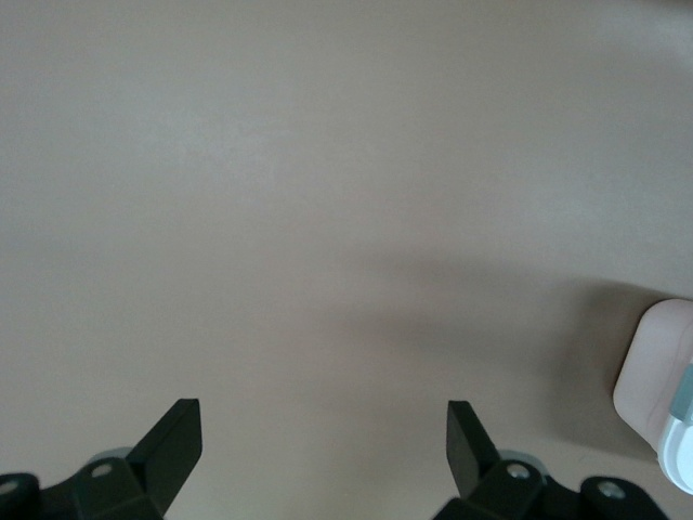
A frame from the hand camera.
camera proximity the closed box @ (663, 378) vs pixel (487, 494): Pixel (487, 494)
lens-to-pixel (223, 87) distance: 55.4 cm
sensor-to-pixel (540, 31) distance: 55.0 cm
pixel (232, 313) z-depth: 60.0 cm
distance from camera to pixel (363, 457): 63.7 cm
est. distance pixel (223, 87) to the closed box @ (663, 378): 67.8 cm
